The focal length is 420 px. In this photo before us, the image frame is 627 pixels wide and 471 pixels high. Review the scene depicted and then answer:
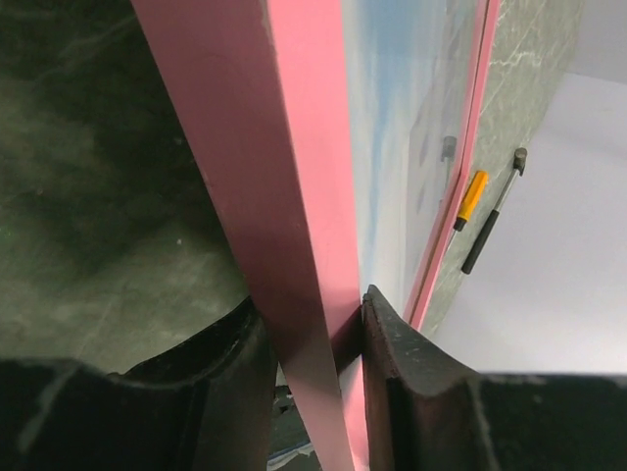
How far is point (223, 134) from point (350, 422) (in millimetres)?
114

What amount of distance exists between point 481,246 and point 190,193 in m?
0.669

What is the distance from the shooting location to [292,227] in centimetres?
8.7

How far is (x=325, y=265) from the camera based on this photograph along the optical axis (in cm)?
9.7

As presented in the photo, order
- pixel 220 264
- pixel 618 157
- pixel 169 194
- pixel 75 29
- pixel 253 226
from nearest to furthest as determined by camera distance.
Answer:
1. pixel 253 226
2. pixel 75 29
3. pixel 169 194
4. pixel 220 264
5. pixel 618 157

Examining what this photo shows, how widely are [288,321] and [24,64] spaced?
98 mm

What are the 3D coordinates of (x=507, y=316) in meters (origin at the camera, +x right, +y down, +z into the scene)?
(0.385, 0.160, 0.811)

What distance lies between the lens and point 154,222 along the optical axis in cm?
17.2

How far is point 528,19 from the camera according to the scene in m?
0.474

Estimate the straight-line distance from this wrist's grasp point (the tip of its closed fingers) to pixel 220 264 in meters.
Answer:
0.082

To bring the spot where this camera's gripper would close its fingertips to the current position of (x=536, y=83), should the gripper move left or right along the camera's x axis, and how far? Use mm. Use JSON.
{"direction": "right", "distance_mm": 351}

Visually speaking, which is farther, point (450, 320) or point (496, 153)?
point (450, 320)

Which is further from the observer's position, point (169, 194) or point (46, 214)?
point (169, 194)

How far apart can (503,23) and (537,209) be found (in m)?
0.533

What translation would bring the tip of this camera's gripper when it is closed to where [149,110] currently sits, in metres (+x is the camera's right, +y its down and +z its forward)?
(-0.060, -0.062, 0.001)

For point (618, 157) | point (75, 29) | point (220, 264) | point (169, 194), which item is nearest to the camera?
point (75, 29)

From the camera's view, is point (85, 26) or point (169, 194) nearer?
point (85, 26)

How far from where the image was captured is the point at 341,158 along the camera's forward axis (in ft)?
0.292

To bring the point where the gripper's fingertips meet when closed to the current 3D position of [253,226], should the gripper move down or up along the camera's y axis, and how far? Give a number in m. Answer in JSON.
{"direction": "up", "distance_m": 0.020}

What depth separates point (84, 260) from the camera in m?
0.154

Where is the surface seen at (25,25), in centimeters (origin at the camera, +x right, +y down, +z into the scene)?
(-7.4, -5.4, 11.4)

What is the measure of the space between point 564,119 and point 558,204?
7.52 inches

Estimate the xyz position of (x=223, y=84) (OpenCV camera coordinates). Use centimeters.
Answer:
(-1.5, -2.5, 7.0)

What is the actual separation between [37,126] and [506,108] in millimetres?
561

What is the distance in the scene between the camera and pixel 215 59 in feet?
0.222

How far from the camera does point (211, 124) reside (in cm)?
7.7

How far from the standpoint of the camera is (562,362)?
752 mm
